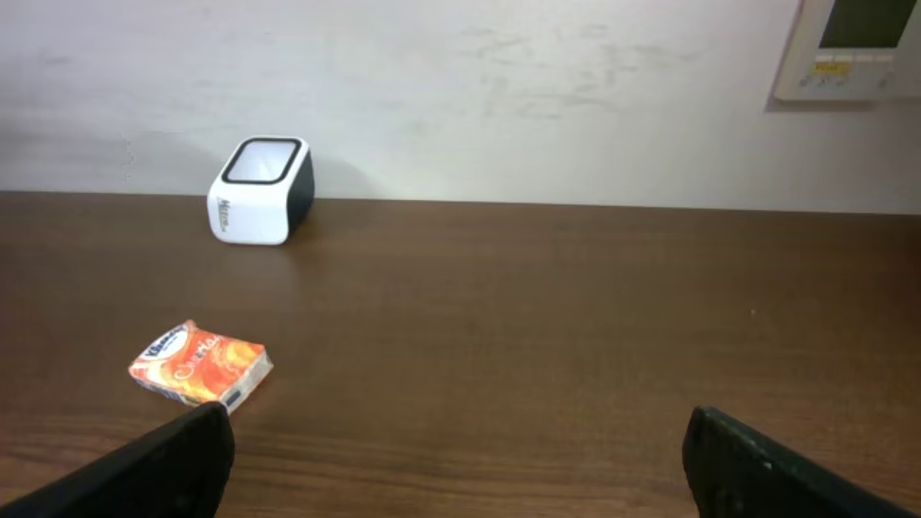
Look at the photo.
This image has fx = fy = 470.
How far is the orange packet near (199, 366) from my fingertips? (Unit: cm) 27.8
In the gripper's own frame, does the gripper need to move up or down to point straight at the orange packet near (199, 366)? down
